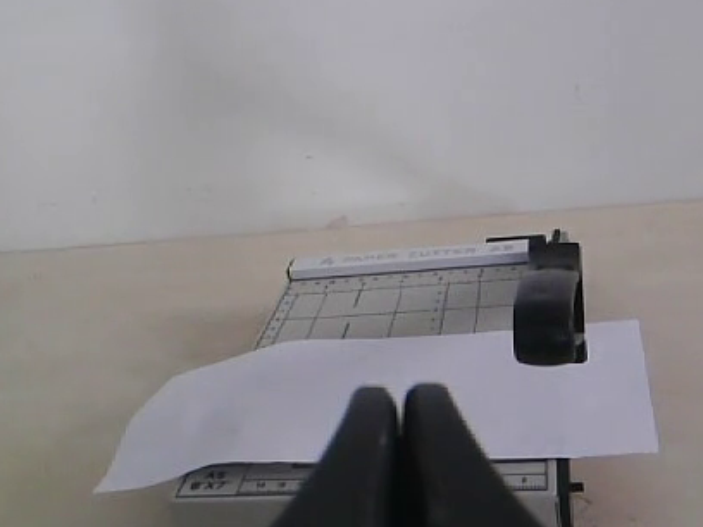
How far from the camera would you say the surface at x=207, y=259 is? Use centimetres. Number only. 73.0
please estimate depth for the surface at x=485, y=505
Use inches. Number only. 3.4
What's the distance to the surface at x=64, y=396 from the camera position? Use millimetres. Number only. 581
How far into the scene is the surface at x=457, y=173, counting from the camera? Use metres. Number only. 0.682
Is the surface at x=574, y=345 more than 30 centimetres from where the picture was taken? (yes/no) No
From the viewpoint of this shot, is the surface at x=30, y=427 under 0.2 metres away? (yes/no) No
